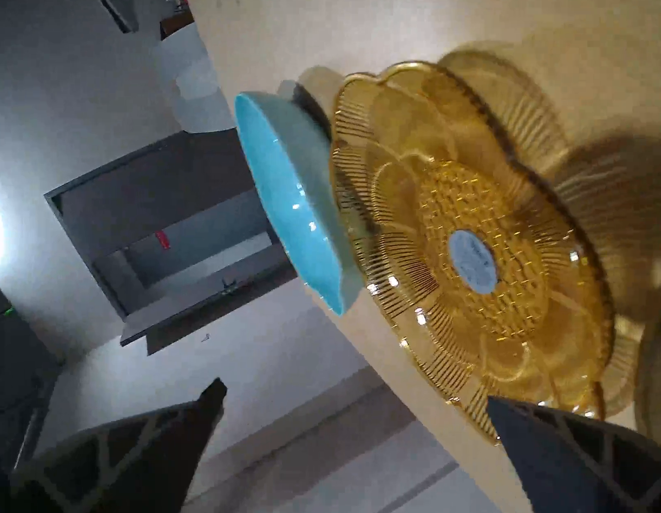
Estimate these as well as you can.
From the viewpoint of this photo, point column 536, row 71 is thirteen centimetres away.
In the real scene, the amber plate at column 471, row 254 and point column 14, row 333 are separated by five hundred eighty centimetres, point to point.
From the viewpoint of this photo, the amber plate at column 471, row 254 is twenty-two centimetres away.
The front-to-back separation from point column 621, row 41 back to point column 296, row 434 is one hundred ninety-four centimetres.
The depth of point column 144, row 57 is three hundred forty-two centimetres.
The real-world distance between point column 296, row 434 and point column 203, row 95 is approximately one hundred sixty-nine centimetres.
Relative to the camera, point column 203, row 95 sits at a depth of one hundred sixty-eight centimetres.
